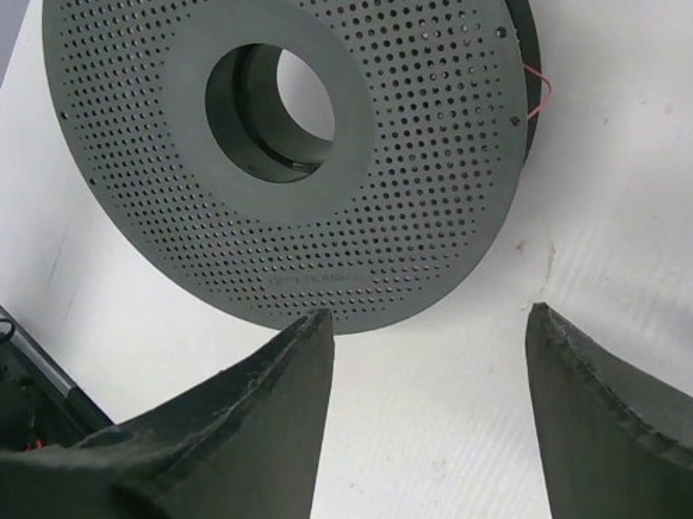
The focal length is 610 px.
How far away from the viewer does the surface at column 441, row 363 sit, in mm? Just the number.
303
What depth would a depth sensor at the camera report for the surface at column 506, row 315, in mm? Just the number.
283
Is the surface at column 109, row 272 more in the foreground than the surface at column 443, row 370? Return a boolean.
false
